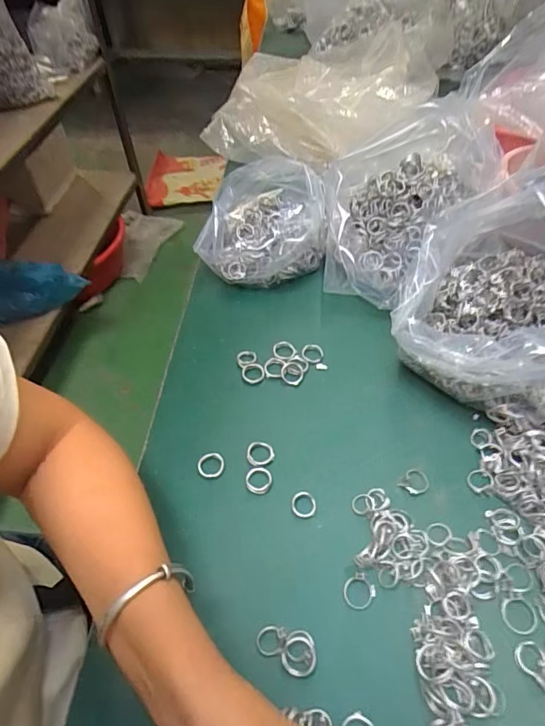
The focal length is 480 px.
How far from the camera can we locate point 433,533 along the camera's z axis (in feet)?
1.23

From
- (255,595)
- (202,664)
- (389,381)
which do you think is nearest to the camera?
(202,664)

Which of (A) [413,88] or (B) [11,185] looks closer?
(A) [413,88]

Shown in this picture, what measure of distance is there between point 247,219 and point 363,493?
1.121 feet

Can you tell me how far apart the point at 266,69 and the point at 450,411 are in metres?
0.81

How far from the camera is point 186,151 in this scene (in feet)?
7.00

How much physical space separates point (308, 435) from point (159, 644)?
22.6 cm

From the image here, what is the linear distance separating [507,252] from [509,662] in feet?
1.09

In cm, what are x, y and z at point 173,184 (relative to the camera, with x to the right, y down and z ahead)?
(-40.8, -73.9, 196.9)

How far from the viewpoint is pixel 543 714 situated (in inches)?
11.71

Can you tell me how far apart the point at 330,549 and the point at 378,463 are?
0.09 meters

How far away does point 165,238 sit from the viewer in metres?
1.82

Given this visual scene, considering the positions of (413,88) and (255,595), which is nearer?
(255,595)

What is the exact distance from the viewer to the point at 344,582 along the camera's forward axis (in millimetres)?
347

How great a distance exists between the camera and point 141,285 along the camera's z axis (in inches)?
66.47

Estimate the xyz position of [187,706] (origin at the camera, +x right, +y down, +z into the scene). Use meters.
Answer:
(-0.039, 0.157, 0.218)

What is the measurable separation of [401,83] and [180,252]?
1.15 m

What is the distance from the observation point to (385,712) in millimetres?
297

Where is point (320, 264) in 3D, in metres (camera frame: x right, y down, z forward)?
(0.059, -0.119, 0.581)

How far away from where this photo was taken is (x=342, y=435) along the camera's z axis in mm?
431

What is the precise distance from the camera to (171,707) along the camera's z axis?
0.741ft

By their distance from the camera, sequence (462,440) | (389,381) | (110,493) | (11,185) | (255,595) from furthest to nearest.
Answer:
(11,185), (389,381), (462,440), (255,595), (110,493)

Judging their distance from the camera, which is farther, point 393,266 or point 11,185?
point 11,185
